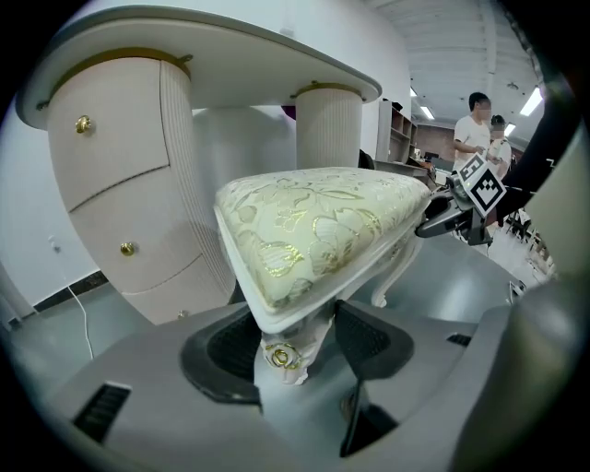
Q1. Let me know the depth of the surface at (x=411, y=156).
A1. 116.6 centimetres

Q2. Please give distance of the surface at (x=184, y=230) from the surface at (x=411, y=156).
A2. 205.5 centimetres

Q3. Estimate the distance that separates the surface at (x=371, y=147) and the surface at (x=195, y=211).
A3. 136.6 centimetres

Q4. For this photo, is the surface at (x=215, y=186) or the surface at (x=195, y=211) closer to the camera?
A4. the surface at (x=195, y=211)

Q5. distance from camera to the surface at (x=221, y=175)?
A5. 59.7 centimetres

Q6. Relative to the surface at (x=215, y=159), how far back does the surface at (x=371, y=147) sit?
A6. 48.3 centimetres

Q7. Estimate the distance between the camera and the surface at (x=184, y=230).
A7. 46.1 centimetres

